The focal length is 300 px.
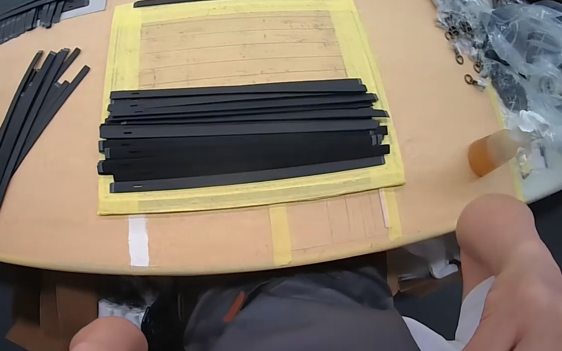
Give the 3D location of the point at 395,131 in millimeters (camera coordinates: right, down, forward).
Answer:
(193, -66, 478)

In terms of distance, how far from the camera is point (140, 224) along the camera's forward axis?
387mm

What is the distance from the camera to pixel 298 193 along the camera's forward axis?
429 millimetres

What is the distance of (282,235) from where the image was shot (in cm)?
41.7

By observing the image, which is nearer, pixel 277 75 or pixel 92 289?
pixel 277 75

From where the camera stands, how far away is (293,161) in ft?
1.39

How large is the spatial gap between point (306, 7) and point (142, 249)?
0.50 m

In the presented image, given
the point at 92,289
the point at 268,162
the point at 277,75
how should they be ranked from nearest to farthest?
the point at 268,162
the point at 277,75
the point at 92,289

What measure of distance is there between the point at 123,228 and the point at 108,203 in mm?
41

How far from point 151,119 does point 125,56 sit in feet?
0.45

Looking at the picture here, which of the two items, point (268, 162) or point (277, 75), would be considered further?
point (277, 75)

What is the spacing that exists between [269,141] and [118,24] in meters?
0.35

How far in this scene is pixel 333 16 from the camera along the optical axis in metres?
0.51

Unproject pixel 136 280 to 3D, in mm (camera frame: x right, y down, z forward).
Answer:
(-389, 311, 749)

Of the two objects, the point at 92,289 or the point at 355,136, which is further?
the point at 92,289

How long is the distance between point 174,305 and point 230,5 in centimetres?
64.0

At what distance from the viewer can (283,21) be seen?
49.1 centimetres

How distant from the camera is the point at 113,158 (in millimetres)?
380

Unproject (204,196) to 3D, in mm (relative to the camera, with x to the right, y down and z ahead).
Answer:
(-103, 30, 404)

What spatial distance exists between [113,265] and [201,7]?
0.46m

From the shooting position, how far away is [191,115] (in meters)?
0.41

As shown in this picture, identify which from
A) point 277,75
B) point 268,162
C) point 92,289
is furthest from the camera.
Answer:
point 92,289

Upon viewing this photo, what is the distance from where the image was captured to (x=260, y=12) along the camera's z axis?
1.598 ft
